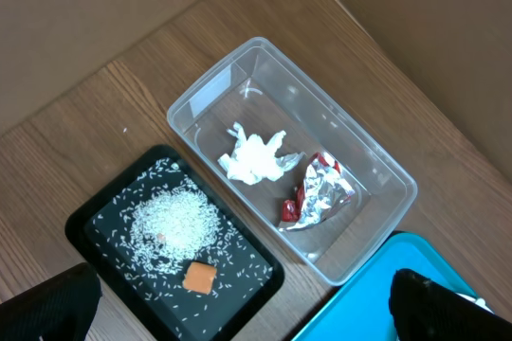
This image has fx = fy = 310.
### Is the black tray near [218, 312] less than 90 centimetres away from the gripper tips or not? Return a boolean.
true

